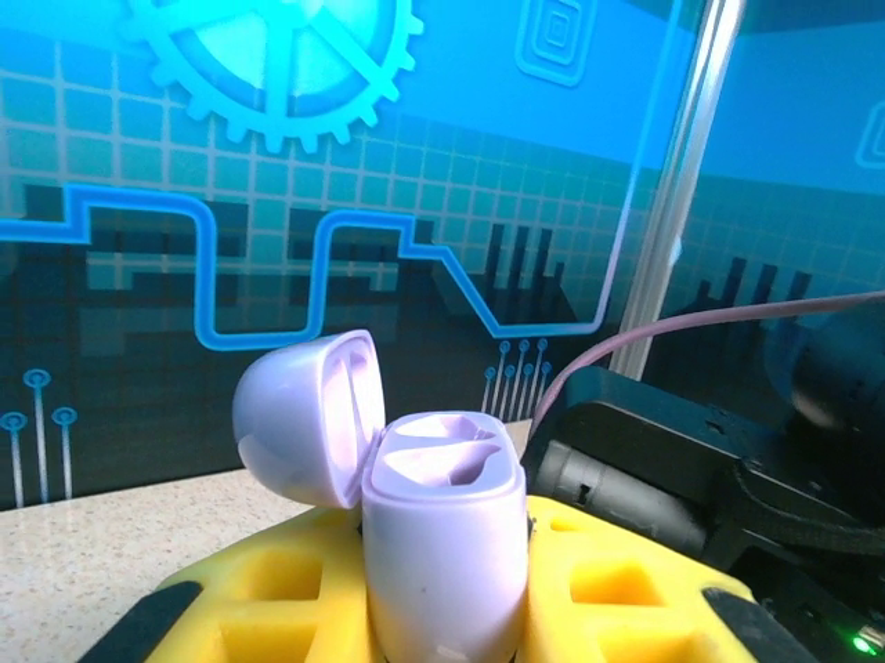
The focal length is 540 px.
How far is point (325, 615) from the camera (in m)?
0.06
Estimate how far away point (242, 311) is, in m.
0.55
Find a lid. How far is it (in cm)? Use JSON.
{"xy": [309, 401], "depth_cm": 6.8}
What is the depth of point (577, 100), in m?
0.70
